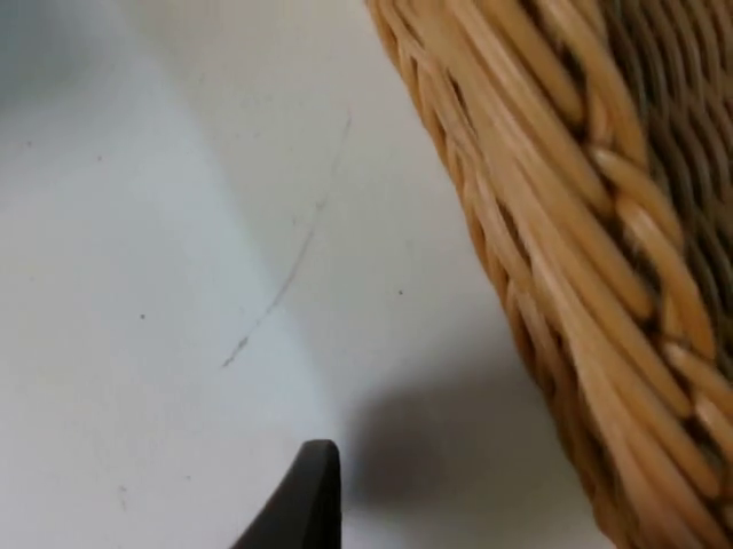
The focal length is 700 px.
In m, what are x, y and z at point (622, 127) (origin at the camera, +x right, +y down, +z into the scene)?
(0.030, -0.019, 0.083)

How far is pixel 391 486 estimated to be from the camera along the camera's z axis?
5.63 inches

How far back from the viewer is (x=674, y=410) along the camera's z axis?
0.291ft

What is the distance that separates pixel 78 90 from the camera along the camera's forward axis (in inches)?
5.11

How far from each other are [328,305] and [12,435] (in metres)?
0.061

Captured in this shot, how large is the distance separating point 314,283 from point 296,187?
20 mm

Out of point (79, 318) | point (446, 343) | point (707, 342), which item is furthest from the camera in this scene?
point (446, 343)

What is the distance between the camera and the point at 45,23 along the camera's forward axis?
12.8 centimetres

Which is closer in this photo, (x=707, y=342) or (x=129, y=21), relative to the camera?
(x=707, y=342)

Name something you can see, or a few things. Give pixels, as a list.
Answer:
- basket wall (573, 229)

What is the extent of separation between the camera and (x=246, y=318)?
0.453 ft

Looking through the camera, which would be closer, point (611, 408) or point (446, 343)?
point (611, 408)

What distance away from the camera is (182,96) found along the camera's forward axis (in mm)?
136

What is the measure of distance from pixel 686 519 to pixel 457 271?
0.074 meters

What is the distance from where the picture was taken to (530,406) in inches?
6.04

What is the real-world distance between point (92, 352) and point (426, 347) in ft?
0.215

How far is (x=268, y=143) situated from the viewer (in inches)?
5.57

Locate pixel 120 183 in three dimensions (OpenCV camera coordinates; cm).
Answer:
(-4.6, -1.9, 13.1)
